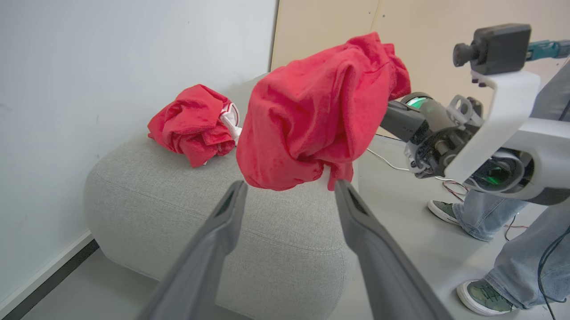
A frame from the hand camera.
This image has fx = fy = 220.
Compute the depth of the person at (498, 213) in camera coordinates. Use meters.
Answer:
0.791
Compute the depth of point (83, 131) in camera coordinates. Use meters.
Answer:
0.484
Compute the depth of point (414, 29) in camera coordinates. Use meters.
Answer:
1.237
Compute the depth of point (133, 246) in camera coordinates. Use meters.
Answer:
0.411
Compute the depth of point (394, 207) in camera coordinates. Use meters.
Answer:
1.001
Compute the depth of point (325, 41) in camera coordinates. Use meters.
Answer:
1.367
